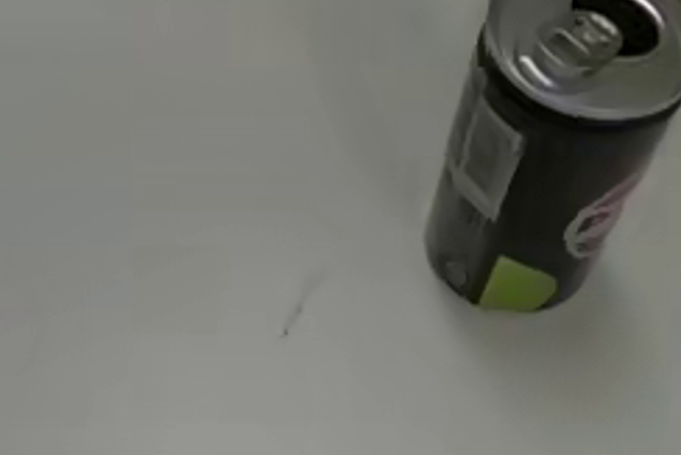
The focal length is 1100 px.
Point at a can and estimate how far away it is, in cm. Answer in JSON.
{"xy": [565, 93], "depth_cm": 25.2}
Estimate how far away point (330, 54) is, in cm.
38.5
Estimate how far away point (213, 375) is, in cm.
31.6
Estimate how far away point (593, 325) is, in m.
0.33
